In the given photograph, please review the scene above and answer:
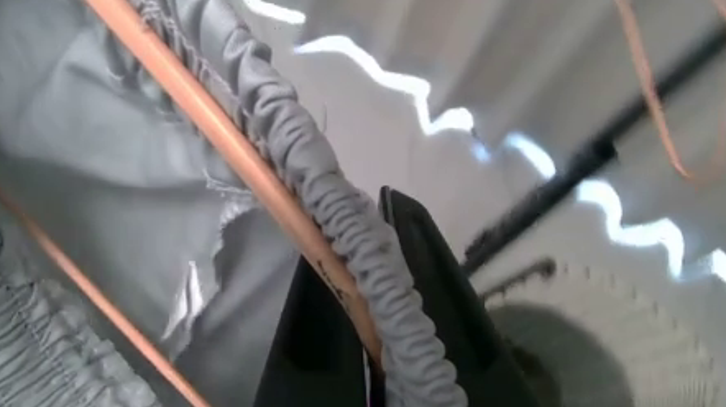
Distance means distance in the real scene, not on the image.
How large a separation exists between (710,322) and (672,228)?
262 mm

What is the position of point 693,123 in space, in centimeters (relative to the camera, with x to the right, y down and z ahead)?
(73.4, -17.7, 124.3)

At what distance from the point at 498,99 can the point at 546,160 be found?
0.24 metres

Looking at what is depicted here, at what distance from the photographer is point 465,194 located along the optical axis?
4.651 ft

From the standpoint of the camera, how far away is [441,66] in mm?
1420

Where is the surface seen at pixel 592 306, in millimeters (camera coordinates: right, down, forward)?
(373, 169, 896)

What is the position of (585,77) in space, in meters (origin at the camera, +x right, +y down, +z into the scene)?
(0.504, -0.286, 1.261)

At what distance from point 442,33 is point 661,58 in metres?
0.48

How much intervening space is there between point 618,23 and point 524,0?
0.19 m

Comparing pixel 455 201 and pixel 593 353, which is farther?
pixel 455 201

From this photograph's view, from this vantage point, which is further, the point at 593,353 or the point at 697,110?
the point at 697,110

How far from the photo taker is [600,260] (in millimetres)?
1437

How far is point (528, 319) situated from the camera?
3.232 feet

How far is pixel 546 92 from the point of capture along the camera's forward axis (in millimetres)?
1307

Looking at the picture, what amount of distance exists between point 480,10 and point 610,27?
274 mm

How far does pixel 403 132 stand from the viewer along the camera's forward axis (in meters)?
1.46

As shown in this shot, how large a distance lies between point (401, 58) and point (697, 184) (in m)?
0.79

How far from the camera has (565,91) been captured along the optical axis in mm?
1304

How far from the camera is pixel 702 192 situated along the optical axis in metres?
1.35

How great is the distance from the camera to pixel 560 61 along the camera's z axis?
1225 mm
